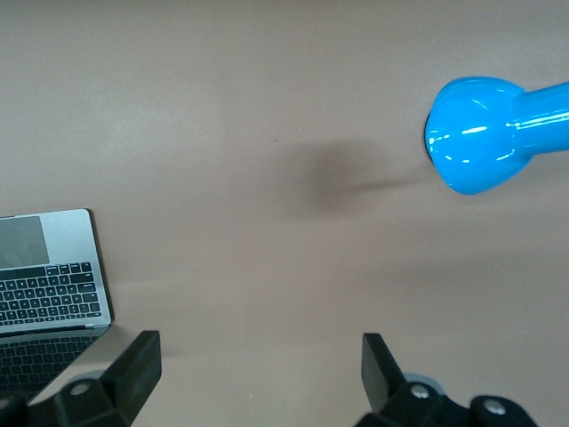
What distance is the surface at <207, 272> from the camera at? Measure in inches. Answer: 23.5 in.
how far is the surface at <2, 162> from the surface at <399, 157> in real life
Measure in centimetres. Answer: 66.3 cm.
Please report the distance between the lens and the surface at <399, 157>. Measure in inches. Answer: 22.1 in.
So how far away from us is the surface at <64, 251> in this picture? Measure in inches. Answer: 23.1 in.
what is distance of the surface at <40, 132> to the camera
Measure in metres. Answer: 0.564 m.
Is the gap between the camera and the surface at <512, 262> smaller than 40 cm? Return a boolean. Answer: False
